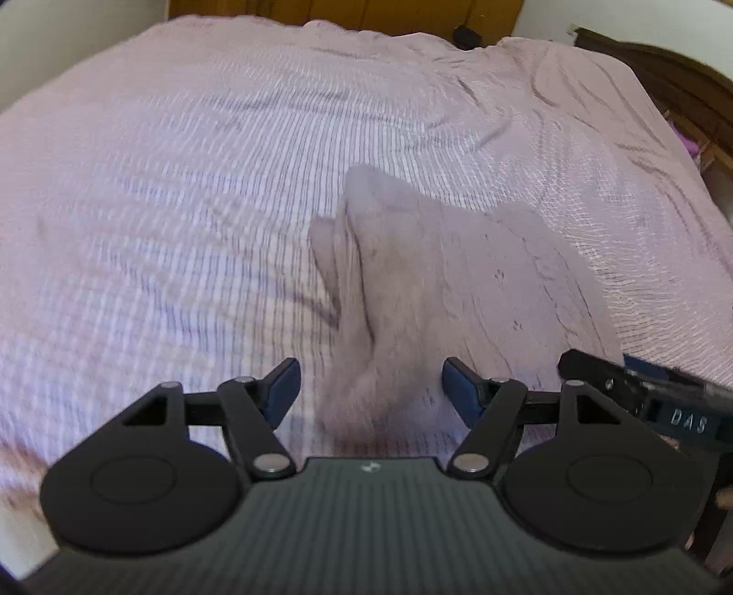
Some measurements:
Q: What's farther from the viewpoint: the spot at (582, 166) or the pink checked bedspread at (183, 182)? Tell me briefly.
A: My answer is the spot at (582, 166).
Q: What's farther from the viewpoint: the spot at (615, 415) or the spot at (329, 105)? Tell me briefly.
A: My answer is the spot at (329, 105).
Q: What's farther from the viewpoint: the spot at (138, 270) or the spot at (335, 149)? Tell me briefly.
A: My answer is the spot at (335, 149).
Q: What's farther from the viewpoint: the spot at (172, 277) or the spot at (316, 180)? Tell me briefly.
A: My answer is the spot at (316, 180).
Q: Checking: how far is the spot at (316, 180) from the pink checked bedspread at (183, 182) (mm)? Tell me briefly.
A: That's roughly 152 mm.
Q: Distance, the spot at (172, 277) to the spot at (335, 149) (mm)? Tell me briefly.
A: Best guess: 278 mm.
Q: Roughly how far is the spot at (329, 105) from the spot at (138, 270) in the actual scene (mm)? Tell me briefly.
A: roughly 432 mm
